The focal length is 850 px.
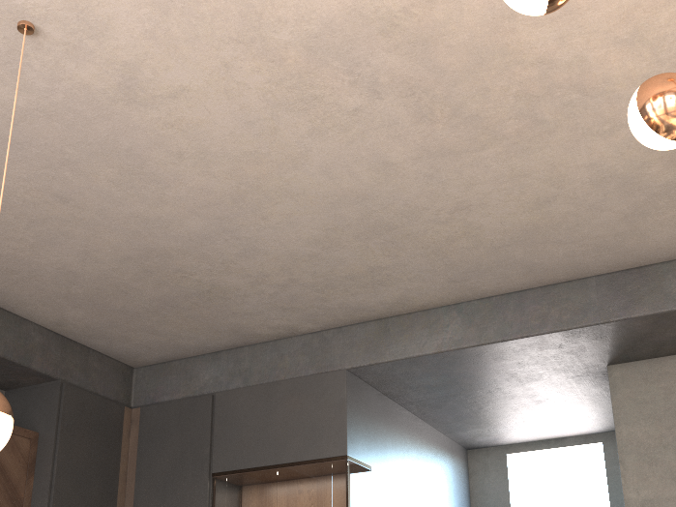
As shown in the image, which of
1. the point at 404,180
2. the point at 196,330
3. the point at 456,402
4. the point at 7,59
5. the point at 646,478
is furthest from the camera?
the point at 456,402

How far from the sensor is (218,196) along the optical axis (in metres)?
4.12

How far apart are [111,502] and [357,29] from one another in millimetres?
3847

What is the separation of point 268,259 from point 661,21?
2365mm

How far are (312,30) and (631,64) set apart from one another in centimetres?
120

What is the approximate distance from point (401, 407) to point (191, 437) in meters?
1.52

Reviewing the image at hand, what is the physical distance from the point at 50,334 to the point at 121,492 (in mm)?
1182

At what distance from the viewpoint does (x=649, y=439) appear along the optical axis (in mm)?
5080

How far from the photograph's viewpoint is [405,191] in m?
4.08

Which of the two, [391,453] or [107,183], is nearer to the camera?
[107,183]

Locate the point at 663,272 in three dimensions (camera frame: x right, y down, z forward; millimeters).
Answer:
(1813, 103, 4722)

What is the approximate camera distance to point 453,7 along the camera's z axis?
3031mm

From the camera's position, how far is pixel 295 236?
176 inches

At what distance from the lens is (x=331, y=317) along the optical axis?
17.8 feet

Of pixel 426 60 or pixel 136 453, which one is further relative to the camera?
pixel 136 453

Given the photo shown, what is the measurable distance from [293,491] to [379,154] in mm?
2421

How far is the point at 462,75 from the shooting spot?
132 inches

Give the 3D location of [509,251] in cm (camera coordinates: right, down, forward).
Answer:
(93, -1, 463)

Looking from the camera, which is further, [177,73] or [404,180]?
[404,180]

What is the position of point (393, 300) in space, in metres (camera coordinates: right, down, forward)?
(0.34, 0.29, 5.19)

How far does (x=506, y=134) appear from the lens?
3684mm

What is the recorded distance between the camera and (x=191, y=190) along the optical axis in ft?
13.3

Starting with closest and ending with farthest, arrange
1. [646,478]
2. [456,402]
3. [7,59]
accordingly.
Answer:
[7,59]
[646,478]
[456,402]
